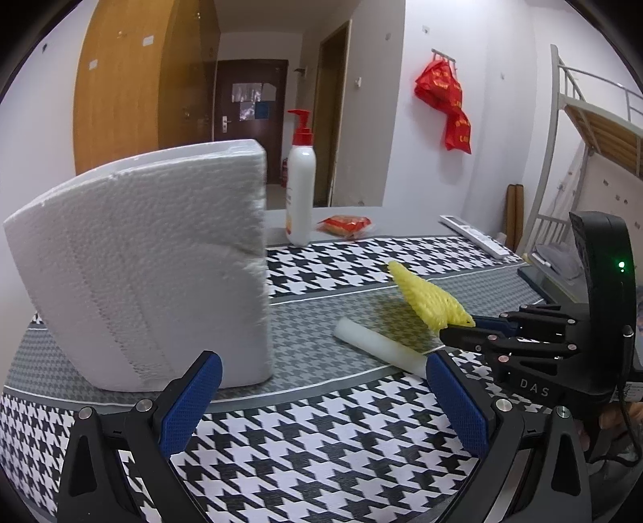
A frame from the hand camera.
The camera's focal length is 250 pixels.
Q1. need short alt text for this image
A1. Robot grippers over a houndstooth-covered table

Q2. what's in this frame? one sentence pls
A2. A tabletop with a black-and-white houndstooth cloth holds a big white foam-like block, a white pump bottle and a few small items, with black gripper jaws reaching in from the front.

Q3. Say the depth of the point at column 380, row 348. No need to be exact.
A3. about 8 inches

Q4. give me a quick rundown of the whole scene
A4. Two black grippers with blue pads sit at the front of a table covered in a houndstooth cloth, and another black arm on the right is by a crumpled yellow item. A large white block, a pump bottle with a red top, a white cylindrical item and a small red packet are on the table. Behind it is a room with white walls, a dark door, a wooden cabinet, hanging red bags and a bunk bed.

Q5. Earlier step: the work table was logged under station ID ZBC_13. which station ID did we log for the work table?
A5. The work table was logged as ZBC_13.

